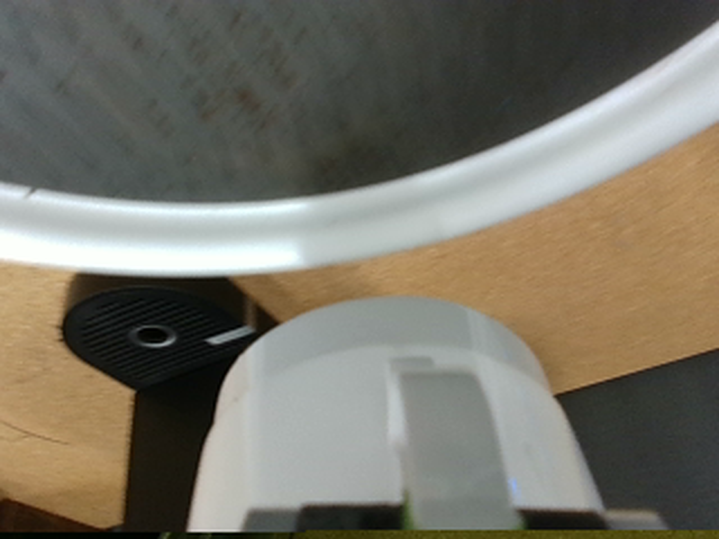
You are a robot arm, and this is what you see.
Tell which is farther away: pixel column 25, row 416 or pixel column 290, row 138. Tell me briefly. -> Pixel column 25, row 416.
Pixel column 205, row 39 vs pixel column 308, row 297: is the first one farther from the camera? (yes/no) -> No
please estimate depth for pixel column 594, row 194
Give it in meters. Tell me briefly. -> I'd estimate 0.449 m.
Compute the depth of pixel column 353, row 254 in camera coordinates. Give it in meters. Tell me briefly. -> Maybe 0.170 m.
